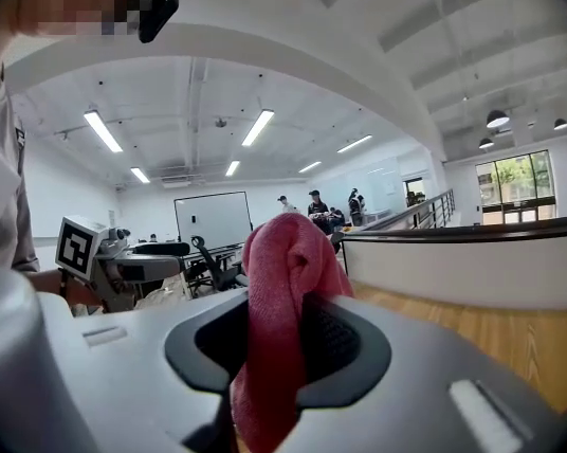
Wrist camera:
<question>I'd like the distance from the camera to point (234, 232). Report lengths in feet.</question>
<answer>8.7</answer>
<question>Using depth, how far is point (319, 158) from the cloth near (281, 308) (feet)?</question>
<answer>21.1</answer>
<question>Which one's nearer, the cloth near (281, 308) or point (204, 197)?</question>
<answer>cloth near (281, 308)</answer>
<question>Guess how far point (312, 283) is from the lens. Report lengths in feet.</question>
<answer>0.3</answer>
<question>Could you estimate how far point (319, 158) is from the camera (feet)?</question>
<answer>18.9</answer>
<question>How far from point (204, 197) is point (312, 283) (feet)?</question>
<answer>9.0</answer>
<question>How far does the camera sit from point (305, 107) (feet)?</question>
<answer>10.4</answer>
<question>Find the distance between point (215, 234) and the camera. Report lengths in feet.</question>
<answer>8.3</answer>
